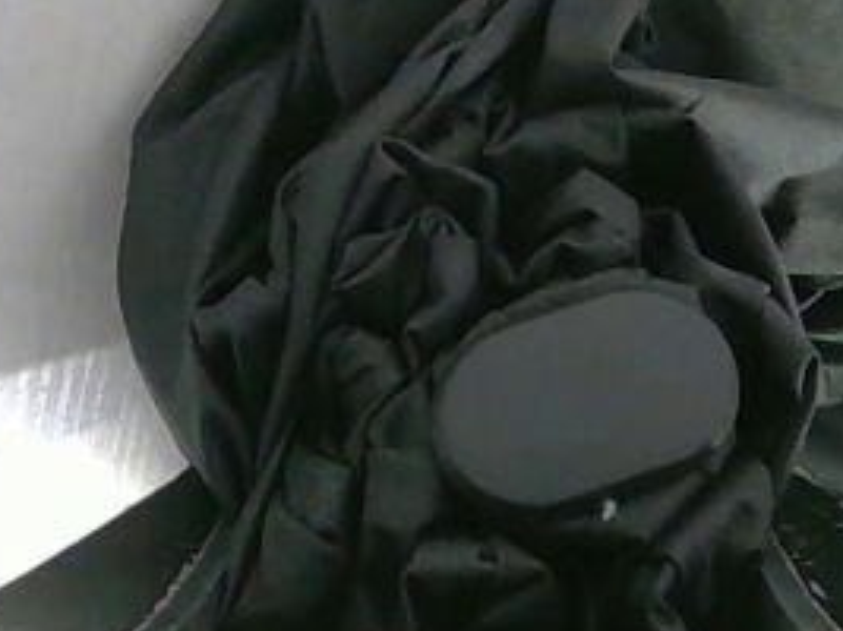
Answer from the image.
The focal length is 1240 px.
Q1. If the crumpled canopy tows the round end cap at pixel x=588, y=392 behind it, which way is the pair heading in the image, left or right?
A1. left

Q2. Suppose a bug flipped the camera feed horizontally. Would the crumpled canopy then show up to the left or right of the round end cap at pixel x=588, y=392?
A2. right

